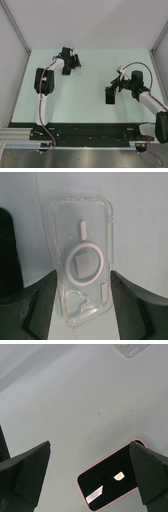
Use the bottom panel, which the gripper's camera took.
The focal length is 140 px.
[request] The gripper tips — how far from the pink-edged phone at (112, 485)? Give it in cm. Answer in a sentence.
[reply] The straight-line distance between the gripper tips and the pink-edged phone at (112, 485) is 13.7 cm.
